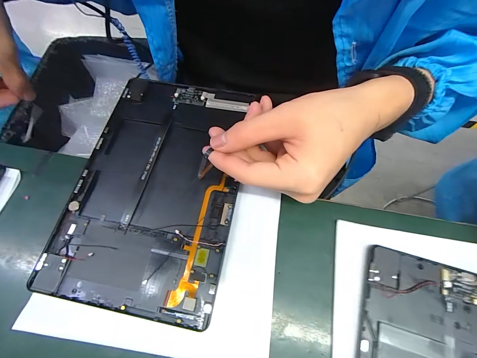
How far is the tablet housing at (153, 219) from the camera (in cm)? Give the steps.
Opposite edges: (172, 84), (120, 313)
Actual size ≈ 23.3 cm
Apparent size = sqrt((172 - 120)^2 + (313 - 84)^2) = 235 px
Focal length ≈ 240 px
Depth = focal length * actual size / apparent size = 240 * 23.3 / 235 = 23.8 cm
